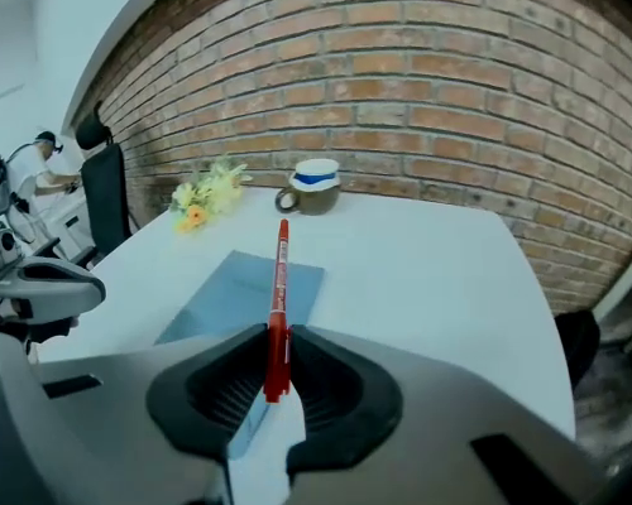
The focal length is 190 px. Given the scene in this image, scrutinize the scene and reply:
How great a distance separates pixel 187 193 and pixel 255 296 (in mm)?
293

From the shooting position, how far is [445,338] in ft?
0.593

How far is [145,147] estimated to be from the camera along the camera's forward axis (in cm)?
63.6

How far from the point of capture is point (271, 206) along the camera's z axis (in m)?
0.399

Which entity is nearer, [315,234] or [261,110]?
[315,234]

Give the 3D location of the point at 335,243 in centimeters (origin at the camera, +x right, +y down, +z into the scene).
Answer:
(3.1, -1.5, 30.1)

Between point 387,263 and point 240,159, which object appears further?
point 240,159

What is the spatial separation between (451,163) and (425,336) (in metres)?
0.423

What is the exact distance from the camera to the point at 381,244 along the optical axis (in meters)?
0.294

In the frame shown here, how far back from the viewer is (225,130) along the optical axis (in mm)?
500

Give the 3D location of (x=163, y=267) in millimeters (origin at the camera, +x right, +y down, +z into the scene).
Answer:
(-260, 31, 269)

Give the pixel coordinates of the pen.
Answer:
(277, 296)

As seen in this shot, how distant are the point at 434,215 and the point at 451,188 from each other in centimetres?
17.8

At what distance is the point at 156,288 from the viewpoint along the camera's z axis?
0.235 metres

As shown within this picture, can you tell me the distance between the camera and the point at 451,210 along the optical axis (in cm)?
35.6

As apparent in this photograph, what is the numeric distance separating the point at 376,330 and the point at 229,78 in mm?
676

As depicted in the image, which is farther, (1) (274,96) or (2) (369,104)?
(1) (274,96)

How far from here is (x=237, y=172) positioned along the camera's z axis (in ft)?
1.223
